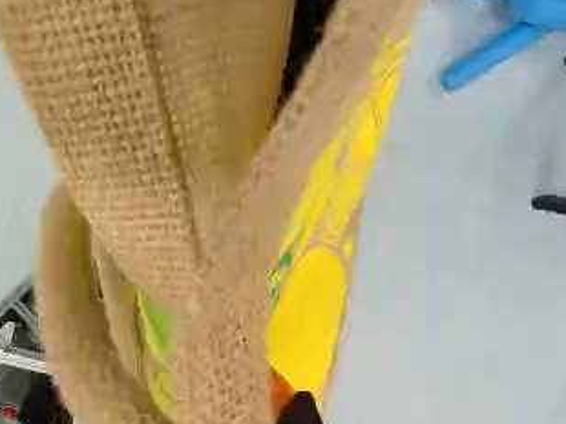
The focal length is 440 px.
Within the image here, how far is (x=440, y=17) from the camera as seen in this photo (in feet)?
3.742

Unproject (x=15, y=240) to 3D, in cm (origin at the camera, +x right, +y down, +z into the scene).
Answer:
(-68.6, 7.0, 107.7)

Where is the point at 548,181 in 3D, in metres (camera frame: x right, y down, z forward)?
(0.732, -0.074, 1.291)

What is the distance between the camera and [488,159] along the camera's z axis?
1247mm

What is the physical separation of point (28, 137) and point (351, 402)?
1178 millimetres

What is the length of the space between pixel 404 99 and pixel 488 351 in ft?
2.723

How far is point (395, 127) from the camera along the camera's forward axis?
3.889 ft

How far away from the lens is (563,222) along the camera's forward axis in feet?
4.337

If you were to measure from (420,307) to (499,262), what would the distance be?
261mm

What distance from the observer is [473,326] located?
1350mm

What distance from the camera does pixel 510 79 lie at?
1.213 metres

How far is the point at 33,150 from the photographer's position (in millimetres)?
1047

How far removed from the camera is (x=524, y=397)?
1449 mm

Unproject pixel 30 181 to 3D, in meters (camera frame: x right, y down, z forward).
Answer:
(-0.621, -0.074, 1.061)

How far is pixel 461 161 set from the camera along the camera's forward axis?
123.4cm
